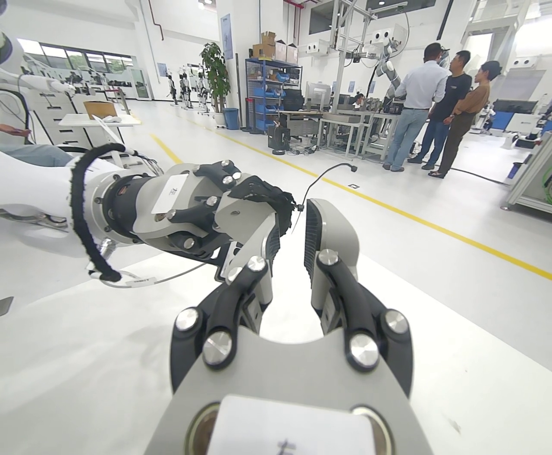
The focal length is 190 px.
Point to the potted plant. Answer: x=212, y=56
